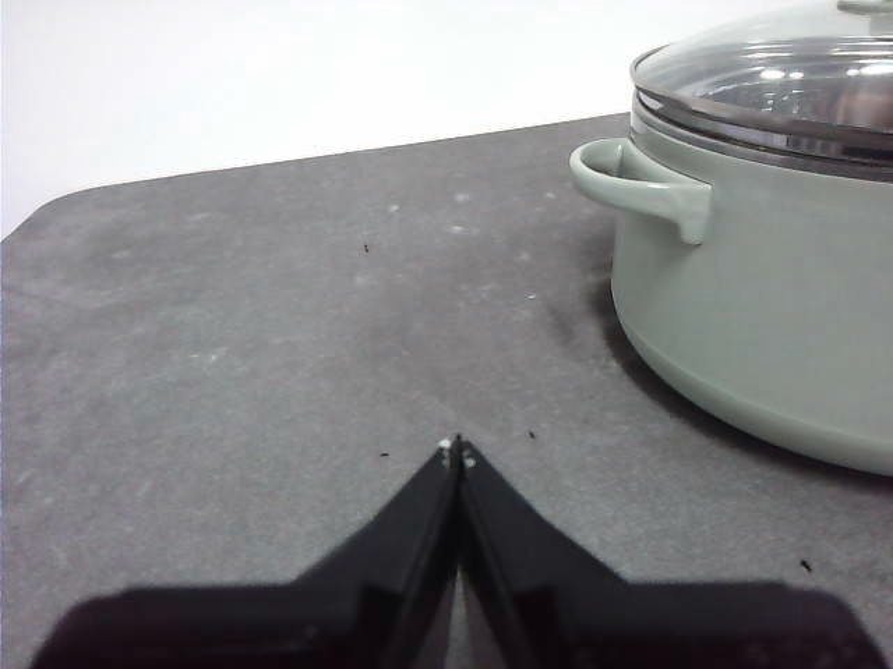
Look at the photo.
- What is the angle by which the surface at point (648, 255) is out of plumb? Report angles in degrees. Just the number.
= 3
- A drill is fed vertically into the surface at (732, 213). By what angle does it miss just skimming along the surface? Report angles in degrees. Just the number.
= 4
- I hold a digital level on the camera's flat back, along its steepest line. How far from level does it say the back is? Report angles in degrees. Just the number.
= 57
